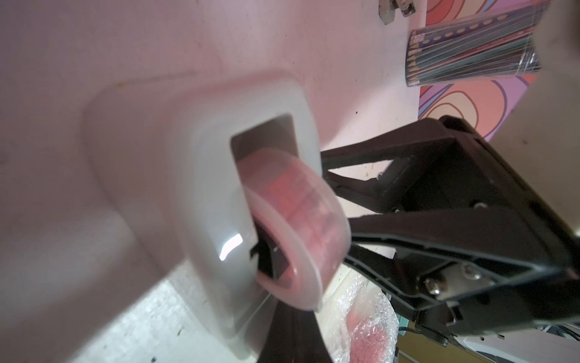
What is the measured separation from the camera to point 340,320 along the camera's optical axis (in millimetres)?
269

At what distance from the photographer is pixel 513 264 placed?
0.235ft

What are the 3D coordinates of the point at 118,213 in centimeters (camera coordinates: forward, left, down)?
(6.9, 5.8, 1.1)

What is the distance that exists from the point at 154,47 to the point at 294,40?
78mm

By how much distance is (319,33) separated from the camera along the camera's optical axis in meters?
0.14

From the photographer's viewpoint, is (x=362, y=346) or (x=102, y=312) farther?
(x=362, y=346)

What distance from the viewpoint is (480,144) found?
10.8cm

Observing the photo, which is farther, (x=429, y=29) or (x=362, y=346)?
(x=429, y=29)

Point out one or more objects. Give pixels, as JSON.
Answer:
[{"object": "tape roll", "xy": [298, 214]}, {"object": "grey tape dispenser", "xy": [201, 189]}]

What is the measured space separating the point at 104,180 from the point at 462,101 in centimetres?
63.1

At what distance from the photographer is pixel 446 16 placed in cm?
40.3

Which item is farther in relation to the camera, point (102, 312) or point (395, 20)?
point (395, 20)

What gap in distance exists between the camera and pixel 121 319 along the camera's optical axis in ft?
0.24

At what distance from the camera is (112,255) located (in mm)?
69

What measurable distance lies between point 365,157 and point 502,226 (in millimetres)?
59

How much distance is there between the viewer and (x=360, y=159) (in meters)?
0.11

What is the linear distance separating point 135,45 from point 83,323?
0.09m

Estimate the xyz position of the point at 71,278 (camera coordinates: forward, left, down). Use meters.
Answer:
(0.062, 0.068, 0.029)
